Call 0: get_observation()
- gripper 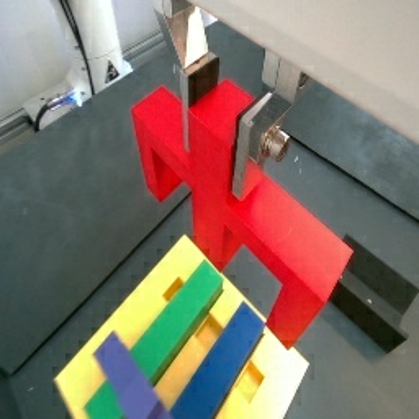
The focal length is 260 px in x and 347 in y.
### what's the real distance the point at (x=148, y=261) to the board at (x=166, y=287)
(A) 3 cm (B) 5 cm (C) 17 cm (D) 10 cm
(D)

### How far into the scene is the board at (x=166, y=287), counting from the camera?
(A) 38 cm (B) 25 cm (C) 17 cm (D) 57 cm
(A)

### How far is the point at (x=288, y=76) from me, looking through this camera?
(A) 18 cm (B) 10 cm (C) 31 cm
(B)

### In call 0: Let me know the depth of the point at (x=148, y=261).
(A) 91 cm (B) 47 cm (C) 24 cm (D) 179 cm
(B)

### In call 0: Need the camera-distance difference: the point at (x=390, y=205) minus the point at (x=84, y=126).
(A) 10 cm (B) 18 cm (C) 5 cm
(A)

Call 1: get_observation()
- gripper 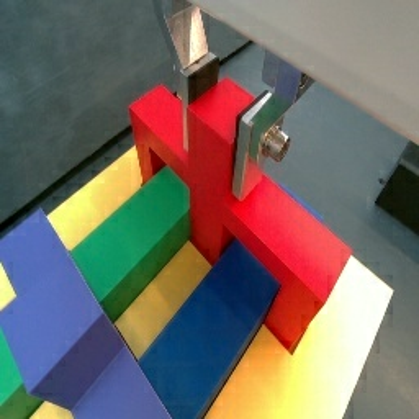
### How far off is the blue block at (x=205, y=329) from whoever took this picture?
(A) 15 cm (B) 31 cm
(A)

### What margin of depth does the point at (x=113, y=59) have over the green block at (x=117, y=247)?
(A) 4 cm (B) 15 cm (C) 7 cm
(B)

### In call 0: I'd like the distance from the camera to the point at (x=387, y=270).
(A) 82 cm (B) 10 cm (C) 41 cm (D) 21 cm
(C)

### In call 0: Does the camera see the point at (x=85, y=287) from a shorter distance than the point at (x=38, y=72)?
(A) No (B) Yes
(B)

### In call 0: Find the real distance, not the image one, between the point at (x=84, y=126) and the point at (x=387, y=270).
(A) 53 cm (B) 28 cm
(A)

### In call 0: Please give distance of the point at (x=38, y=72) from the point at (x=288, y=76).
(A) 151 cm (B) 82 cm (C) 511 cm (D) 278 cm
(B)

